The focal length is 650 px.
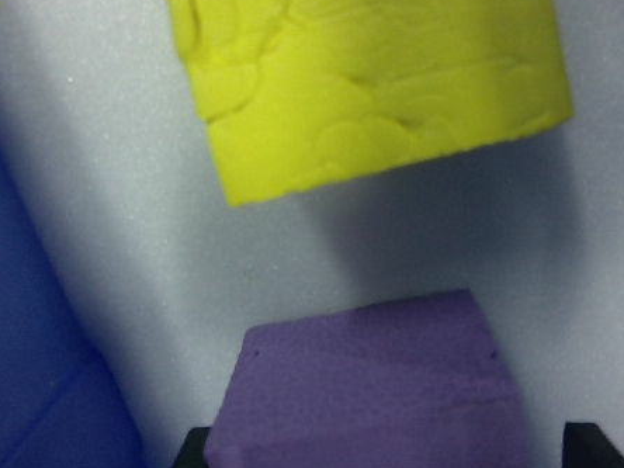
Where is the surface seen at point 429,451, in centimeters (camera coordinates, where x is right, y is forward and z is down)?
(2.3, 12.9, 4.3)

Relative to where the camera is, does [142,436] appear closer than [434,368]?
No

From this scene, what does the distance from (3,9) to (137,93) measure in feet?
0.120

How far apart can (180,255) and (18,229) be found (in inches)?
1.56

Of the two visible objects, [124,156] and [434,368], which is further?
[124,156]

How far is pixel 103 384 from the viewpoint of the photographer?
0.182 meters

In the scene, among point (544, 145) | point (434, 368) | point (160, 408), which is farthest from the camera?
point (160, 408)

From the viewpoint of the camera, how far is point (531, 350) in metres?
0.178

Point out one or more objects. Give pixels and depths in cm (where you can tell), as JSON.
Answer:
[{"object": "purple block", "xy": [373, 442], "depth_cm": 12.8}, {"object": "yellow block", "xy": [364, 17]}]

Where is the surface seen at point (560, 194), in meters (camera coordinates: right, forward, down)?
(0.065, 0.166, -0.010)

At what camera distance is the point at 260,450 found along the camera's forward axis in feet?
0.422

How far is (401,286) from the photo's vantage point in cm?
17.7

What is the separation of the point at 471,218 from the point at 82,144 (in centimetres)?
10.1

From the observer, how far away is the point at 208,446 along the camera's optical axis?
130 millimetres

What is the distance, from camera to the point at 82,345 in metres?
0.179

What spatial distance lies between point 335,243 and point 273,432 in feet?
0.185

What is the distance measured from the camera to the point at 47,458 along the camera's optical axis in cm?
15.4

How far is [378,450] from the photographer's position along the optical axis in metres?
0.129
